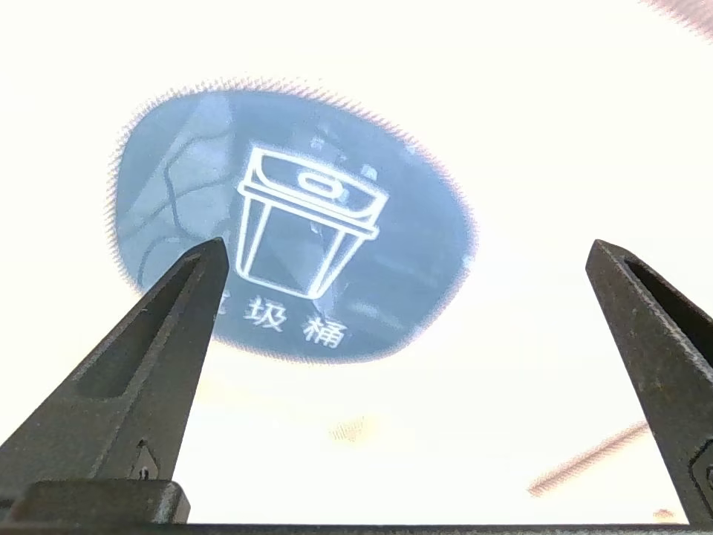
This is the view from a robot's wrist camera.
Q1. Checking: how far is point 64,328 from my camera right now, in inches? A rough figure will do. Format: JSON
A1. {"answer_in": 6}

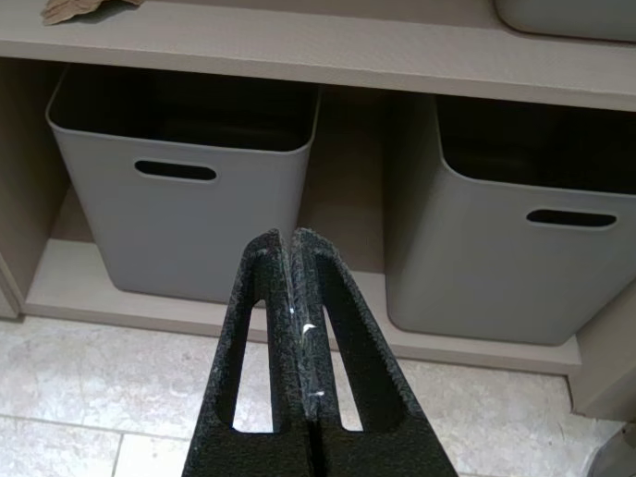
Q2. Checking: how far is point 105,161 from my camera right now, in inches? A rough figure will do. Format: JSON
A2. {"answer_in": 22}

